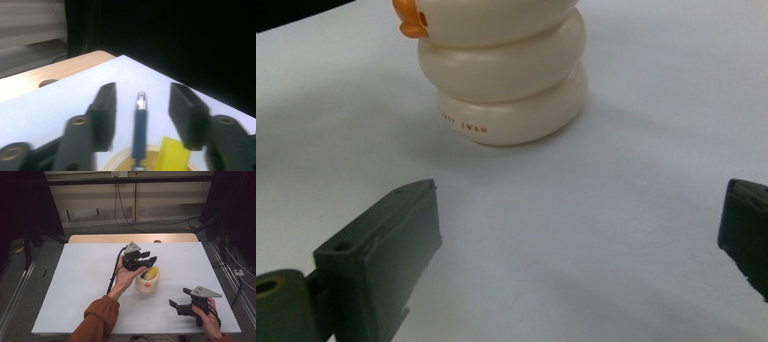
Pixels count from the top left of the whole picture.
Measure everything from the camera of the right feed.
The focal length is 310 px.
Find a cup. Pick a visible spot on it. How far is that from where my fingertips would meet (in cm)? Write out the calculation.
Where the fingertips would meet: pixel (574, 189), depth ~ 11.2 cm
Cup: pixel (503, 70), depth ~ 15.5 cm
Forward = object depth - fingertip depth = 15.5 - 11.2 = 4.3 cm
Right of the fingertips ~ -3.2 cm
Down from the fingertips ~ -5.7 cm
Straight-line distance = sqrt(forward**2 + right**2 + down**2) = sqrt(4.3**2 + (-3.2)**2 + (-5.7)**2) = 7.8 cm
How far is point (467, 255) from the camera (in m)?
0.15
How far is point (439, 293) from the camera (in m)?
0.14
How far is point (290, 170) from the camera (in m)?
0.21
